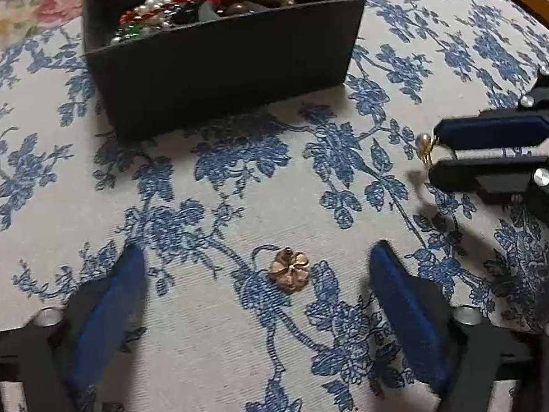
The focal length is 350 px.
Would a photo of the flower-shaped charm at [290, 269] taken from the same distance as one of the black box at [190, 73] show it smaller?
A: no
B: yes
B: yes
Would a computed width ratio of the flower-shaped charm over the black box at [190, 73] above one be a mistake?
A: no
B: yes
B: yes
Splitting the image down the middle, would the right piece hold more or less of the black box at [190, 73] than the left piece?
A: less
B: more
A: less
